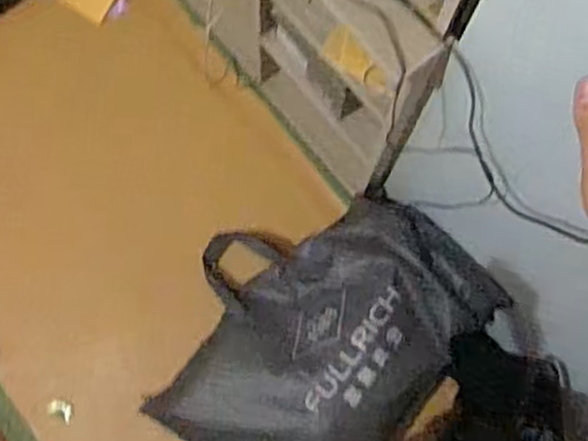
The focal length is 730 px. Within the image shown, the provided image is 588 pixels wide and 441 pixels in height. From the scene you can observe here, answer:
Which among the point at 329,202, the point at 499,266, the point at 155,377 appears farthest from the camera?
the point at 329,202

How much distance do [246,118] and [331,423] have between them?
2.517 feet

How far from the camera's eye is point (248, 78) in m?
1.743

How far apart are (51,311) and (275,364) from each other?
0.519m

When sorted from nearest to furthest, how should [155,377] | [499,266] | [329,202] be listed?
1. [499,266]
2. [155,377]
3. [329,202]

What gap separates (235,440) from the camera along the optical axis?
152.9cm

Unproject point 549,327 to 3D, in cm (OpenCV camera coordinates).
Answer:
(49.3, 20.7, 141.0)

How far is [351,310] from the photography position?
1482 mm

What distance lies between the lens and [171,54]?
5.957 ft

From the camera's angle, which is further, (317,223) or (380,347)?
(317,223)

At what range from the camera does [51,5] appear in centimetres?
178.8

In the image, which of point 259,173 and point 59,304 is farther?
point 259,173

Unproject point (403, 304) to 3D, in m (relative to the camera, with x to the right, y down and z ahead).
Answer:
(0.226, 0.173, 1.504)

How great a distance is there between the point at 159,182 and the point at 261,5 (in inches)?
25.98

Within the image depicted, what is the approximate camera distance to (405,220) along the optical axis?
60.22 inches

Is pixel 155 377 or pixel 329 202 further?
pixel 329 202

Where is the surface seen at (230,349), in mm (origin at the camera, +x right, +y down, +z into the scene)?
(-136, 277, 1567)

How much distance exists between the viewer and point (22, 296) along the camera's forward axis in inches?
63.22

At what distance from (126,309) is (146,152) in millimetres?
454

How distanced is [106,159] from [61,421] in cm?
67.6

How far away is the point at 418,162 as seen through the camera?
1.502 m

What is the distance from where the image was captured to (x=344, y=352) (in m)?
1.466

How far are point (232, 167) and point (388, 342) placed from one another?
628mm
